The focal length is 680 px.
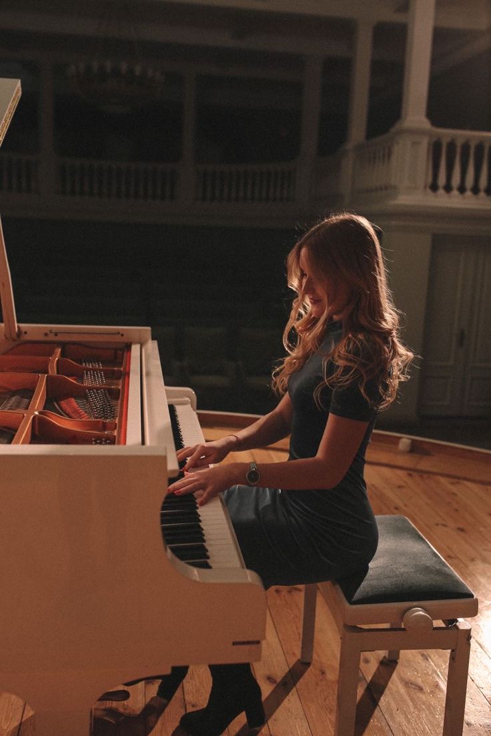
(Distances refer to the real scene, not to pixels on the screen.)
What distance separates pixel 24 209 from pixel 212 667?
6.55m

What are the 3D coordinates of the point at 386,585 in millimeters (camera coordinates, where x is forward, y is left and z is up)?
(1633, -340, -524)

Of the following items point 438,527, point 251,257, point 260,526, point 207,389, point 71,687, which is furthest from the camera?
point 251,257

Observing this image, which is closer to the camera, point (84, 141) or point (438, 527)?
point (438, 527)

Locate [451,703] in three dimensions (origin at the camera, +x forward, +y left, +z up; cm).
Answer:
(163, -50, -81)

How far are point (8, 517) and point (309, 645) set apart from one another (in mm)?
1314

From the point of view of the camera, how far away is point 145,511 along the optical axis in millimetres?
1194

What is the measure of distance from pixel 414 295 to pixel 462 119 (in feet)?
11.1

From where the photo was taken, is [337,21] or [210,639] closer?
[210,639]

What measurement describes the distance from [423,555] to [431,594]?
17 centimetres

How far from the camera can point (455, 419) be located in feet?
23.3

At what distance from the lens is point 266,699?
6.46 ft

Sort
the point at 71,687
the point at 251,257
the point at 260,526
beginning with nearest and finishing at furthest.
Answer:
1. the point at 71,687
2. the point at 260,526
3. the point at 251,257

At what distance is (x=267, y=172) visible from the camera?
8516mm

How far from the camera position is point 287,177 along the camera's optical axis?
826 cm

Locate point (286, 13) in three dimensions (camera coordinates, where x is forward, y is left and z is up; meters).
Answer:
(6.81, -0.41, 3.57)

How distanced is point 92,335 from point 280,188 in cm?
620

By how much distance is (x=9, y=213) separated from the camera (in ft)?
24.1

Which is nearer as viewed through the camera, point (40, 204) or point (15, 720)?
point (15, 720)

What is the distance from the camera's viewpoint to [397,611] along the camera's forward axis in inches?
62.8

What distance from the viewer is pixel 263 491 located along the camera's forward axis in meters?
1.83

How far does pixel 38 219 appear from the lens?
7355 millimetres

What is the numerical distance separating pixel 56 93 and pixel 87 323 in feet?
12.3
